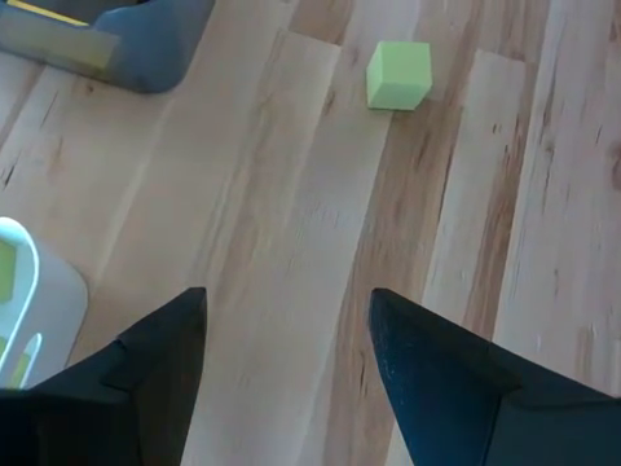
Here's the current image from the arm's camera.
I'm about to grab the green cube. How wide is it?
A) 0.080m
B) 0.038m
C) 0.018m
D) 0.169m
B
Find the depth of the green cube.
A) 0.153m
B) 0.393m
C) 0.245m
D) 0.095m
C
